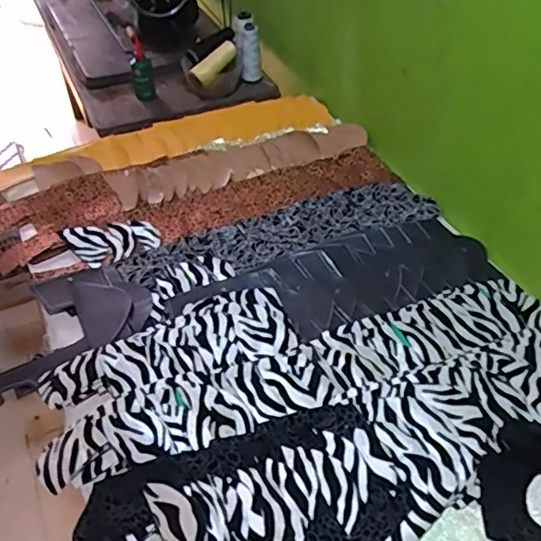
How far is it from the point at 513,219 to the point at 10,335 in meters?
1.509

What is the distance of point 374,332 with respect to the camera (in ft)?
2.309

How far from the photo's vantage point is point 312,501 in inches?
22.00

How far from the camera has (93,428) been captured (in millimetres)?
608

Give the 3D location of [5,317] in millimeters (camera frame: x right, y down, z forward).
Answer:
(-840, 150, 1779)

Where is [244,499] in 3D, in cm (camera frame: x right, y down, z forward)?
(-2.6, 22.9, 55.7)

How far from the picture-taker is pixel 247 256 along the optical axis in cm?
82.1

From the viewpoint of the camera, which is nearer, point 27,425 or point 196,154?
point 196,154

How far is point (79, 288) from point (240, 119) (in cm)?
51.9

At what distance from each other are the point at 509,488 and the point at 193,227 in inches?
22.18

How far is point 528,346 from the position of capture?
0.695 m

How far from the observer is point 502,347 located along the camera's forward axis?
0.695 m

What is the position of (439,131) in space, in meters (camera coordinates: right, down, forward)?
(0.258, -0.211, 0.873)

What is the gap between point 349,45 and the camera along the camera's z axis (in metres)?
1.043

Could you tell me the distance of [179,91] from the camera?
131.0 centimetres

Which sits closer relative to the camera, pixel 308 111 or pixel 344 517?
pixel 344 517

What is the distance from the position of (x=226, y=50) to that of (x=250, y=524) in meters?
0.991

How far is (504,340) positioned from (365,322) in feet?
0.567

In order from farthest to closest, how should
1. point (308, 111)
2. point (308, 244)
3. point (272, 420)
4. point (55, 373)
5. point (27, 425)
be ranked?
point (27, 425) → point (308, 111) → point (308, 244) → point (55, 373) → point (272, 420)

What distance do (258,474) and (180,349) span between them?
0.186m

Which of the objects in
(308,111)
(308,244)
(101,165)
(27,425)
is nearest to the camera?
(308,244)

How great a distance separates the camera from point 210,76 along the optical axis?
1.208 metres

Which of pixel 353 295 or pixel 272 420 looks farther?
pixel 353 295
